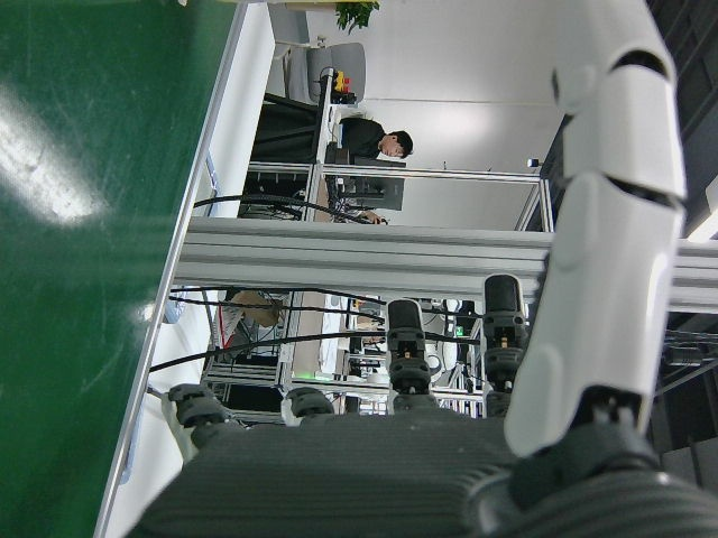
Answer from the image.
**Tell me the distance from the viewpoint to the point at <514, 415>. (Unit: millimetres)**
160 mm.

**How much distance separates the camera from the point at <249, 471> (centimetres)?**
15.0 cm.

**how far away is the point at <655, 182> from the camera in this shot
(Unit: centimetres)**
15.2 cm.

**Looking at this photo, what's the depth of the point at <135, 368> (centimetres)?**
27.3 cm.

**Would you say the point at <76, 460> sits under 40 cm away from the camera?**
Yes.

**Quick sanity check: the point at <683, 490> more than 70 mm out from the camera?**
Yes.

